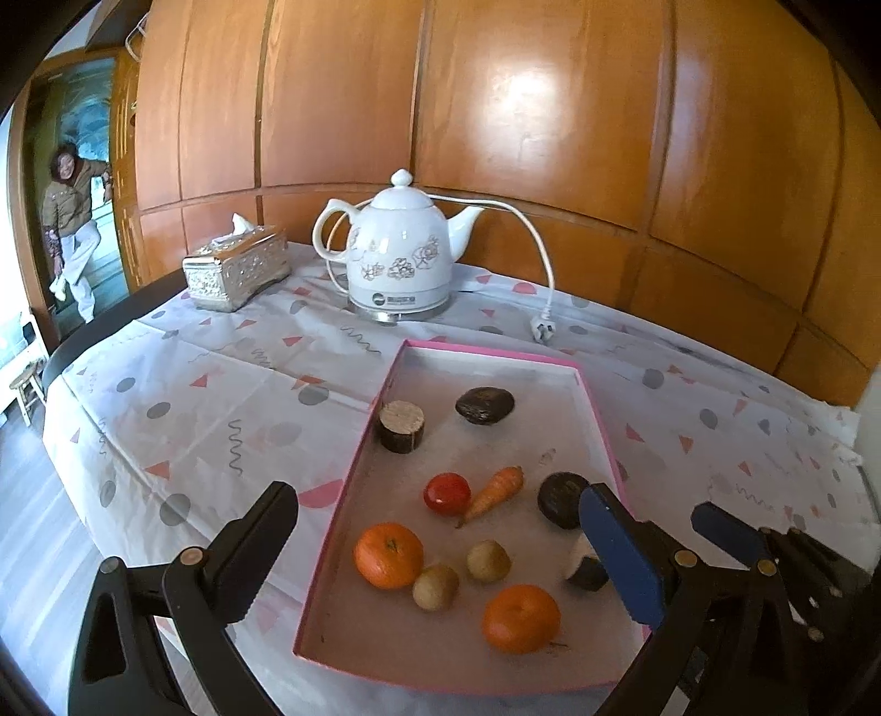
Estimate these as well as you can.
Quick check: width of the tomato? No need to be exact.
0.03 m
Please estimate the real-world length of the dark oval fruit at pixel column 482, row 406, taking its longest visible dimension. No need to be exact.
0.05 m
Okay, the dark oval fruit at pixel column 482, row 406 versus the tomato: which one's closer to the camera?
the tomato
